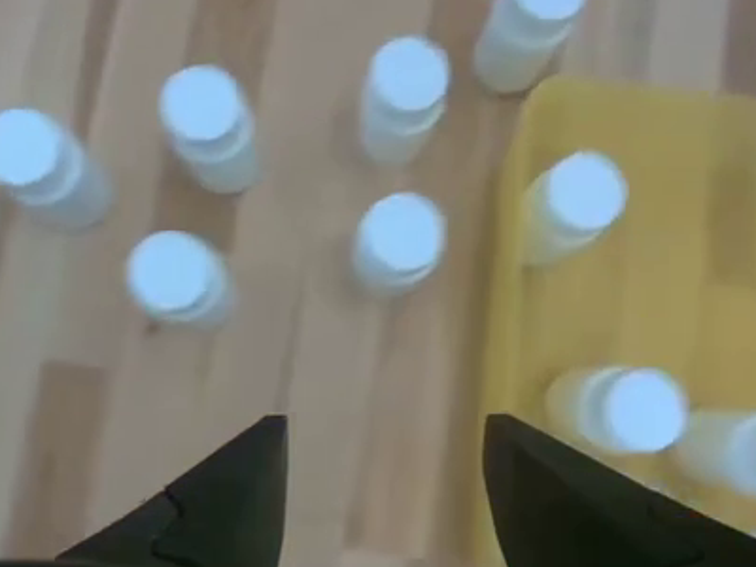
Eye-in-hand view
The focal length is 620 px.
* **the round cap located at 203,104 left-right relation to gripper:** Left.
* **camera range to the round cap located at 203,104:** 0.272 m.
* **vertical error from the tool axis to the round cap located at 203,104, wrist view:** 0.055 m up.
